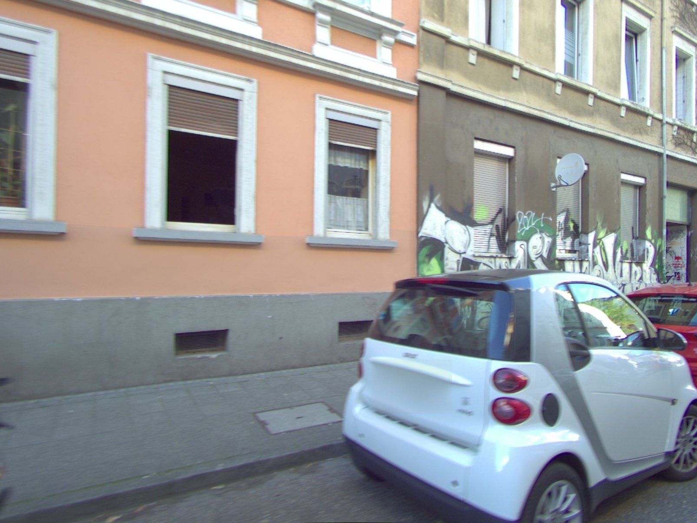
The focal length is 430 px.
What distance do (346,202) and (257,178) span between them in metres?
1.56

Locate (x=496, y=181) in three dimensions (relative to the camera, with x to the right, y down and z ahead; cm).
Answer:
(295, -152, 847)

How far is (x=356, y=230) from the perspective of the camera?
6821 mm

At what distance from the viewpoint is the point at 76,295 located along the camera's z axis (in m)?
4.72

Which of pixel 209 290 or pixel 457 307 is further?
pixel 209 290

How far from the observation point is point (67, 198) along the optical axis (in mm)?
4758

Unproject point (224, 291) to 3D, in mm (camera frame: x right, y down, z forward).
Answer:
(-1585, 374, 5534)

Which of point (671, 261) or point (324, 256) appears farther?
point (671, 261)

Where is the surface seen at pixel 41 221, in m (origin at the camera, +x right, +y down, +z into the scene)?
(-3.21, -0.40, 4.56)

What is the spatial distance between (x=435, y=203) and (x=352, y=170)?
171 cm

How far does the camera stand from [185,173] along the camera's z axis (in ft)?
34.6

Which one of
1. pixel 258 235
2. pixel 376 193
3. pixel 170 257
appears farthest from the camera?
pixel 376 193

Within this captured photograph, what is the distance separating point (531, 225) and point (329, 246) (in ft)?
15.2

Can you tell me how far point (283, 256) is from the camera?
6.04m

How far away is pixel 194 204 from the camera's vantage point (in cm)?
1072

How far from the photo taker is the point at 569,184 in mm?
9639

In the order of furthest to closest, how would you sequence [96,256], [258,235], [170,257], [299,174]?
[299,174], [258,235], [170,257], [96,256]

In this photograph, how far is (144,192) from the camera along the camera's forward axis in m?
5.14

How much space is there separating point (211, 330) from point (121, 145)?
2.39m

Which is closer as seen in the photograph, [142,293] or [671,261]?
[142,293]

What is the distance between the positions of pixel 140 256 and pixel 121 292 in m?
0.44

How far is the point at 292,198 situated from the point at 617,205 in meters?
8.86

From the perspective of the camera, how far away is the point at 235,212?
572cm
